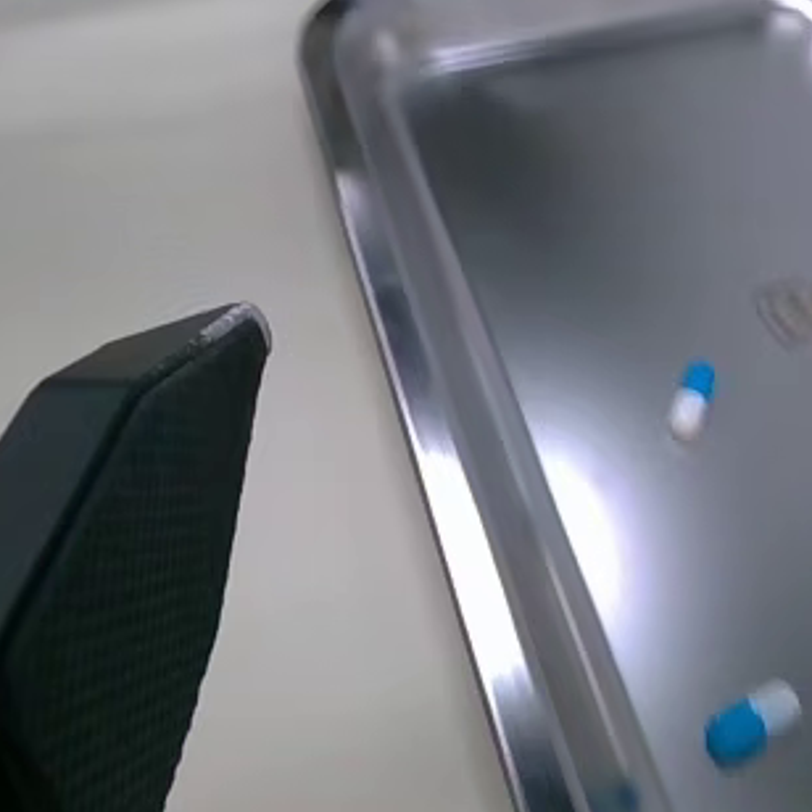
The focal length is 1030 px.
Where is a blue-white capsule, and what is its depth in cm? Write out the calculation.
Location: (689, 404)
Endpoints: (677, 439), (705, 362)
Size in the image = √((705 − 677)² + (439 − 362)²) = 82 px
Actual size ≈ 2.1 cm
Depth = focal length × actual size ÷ size in the image = 1030 × 2.1 ÷ 82 = 26.4 cm
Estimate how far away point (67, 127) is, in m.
0.315
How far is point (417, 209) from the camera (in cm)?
29.1
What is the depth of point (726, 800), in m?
0.195
